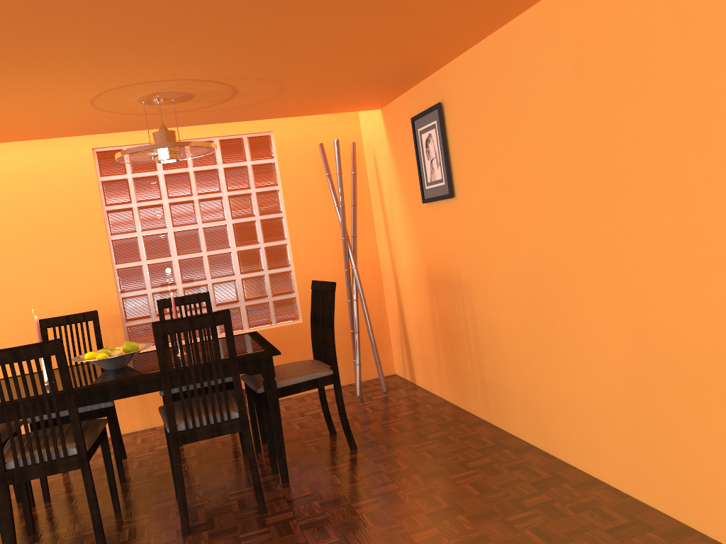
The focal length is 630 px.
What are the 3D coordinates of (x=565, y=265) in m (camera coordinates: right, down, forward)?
(0.73, -0.02, 2.28)

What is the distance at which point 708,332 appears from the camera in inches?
67.2

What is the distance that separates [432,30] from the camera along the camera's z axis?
7.63 feet

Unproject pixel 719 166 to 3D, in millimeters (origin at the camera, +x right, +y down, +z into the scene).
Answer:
(903, -268, 1590)

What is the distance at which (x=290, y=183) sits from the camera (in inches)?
160

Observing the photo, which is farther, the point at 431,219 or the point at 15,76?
the point at 431,219

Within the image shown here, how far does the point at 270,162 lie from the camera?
13.2 feet

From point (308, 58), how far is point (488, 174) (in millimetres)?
890

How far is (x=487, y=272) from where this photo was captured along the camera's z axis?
9.32 feet

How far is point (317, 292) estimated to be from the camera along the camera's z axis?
3160 mm

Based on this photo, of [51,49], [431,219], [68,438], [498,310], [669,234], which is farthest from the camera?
[431,219]

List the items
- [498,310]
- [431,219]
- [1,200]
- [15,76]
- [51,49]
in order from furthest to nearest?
[1,200]
[431,219]
[498,310]
[15,76]
[51,49]

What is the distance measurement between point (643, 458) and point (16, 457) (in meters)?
2.12

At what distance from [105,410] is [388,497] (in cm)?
141

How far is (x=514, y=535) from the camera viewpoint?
6.51 ft

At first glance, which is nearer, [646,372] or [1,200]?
[646,372]

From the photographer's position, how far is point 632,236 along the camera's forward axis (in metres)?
1.93

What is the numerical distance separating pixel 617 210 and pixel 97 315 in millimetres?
2573

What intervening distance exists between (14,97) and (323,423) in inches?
84.0

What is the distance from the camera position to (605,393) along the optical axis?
7.14 feet

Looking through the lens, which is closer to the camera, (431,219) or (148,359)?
(148,359)

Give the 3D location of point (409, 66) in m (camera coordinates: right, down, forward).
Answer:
(0.21, -0.93, 2.82)

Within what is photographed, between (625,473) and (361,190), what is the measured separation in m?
2.57
